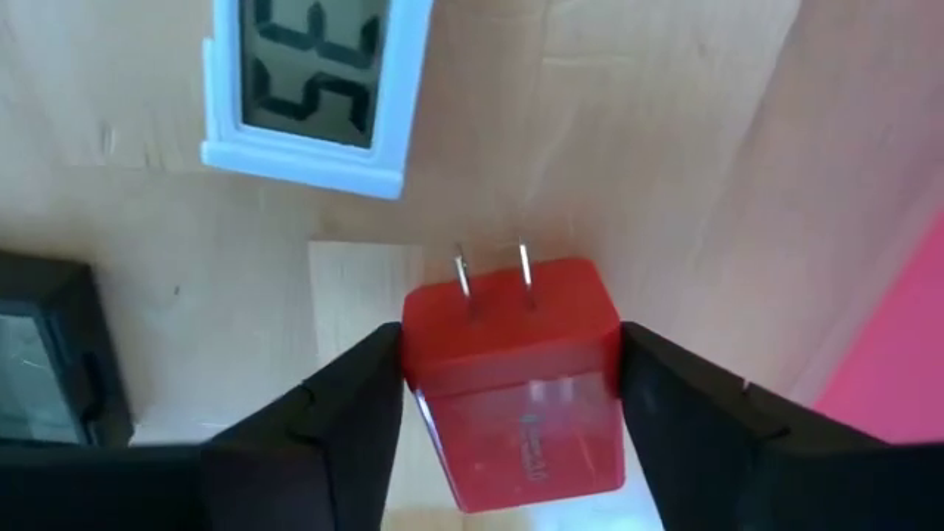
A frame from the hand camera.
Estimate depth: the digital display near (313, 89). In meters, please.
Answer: Approximately 0.078 meters.
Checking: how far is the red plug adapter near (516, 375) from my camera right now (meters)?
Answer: Approximately 0.097 meters.
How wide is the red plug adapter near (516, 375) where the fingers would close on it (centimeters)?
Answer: Approximately 4.2 centimeters.
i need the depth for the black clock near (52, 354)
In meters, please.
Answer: Approximately 0.107 meters.
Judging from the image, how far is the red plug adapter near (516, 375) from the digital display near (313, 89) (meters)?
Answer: Approximately 0.065 meters.
